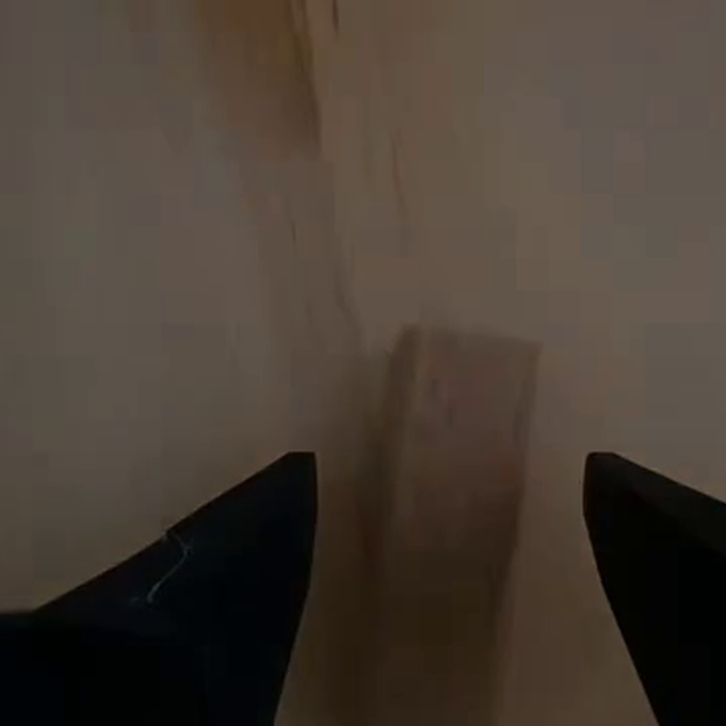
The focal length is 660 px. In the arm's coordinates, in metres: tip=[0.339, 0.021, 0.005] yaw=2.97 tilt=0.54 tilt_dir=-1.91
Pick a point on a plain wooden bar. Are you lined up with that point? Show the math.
Plain wooden bar: pixel (452, 468)
Where the gripper would land: (437, 477)
Gap right in the image: about 0.003 m
Gap up in the image: about 0.001 m
Image right, in the arm's axes = (cos(yaw), sin(yaw)) = (cos(2.97), sin(2.97)) = (-0.985, 0.171)
Image up, in the arm's axes = (-sin(yaw), cos(yaw)) = (-0.171, -0.985)
Move = gap right * image right + gap up * image up = 0.003 * (-0.985, 0.171) + 0.001 * (-0.171, -0.985) = (-0.003, 0.000) m
New position = tip + move = (0.339, 0.021) + (-0.003, 0.000) = (0.336, 0.021) m
Length of the move = sqrt((-0.003)^2 + 0.000^2) = 0.003 m
Lined up (within 0.02 m)? 0.003 < 0.02, so yes
